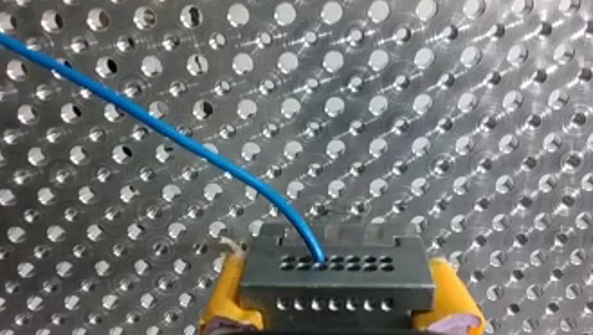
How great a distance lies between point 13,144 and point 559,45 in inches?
9.89

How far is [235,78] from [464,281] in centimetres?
15.3

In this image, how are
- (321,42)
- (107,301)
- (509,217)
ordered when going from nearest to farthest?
(321,42)
(509,217)
(107,301)

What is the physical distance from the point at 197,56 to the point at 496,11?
13.0 cm

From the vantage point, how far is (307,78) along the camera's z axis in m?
0.245

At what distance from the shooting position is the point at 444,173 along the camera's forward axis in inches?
10.02

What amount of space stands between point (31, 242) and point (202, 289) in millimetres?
87

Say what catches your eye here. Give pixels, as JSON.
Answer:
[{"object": "cable", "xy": [177, 137]}, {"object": "connector", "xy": [339, 276]}]

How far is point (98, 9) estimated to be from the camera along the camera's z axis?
0.242 metres

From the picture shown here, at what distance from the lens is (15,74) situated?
0.254 metres

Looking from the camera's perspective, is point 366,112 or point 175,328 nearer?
point 366,112

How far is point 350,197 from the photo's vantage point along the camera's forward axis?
10.30 inches

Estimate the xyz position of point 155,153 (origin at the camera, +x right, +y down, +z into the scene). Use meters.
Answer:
(-0.066, -0.006, 0.261)

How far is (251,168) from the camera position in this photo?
0.260 metres

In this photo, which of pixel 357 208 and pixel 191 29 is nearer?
pixel 191 29

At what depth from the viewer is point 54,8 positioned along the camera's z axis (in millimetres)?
242

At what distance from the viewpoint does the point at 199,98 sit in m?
0.251

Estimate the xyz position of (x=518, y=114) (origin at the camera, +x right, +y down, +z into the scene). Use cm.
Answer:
(10.1, -2.4, 24.3)
